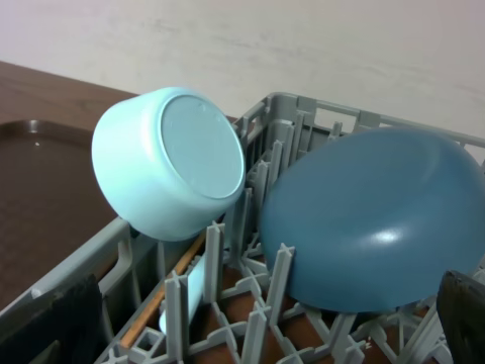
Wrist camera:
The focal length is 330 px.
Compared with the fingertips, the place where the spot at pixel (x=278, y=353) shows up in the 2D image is lower.
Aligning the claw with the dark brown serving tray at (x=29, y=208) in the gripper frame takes 26.0 cm to the left and 10.1 cm down.
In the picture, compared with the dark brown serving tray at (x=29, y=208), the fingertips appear lower.
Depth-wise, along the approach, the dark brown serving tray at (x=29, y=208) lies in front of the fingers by 23.1 cm.
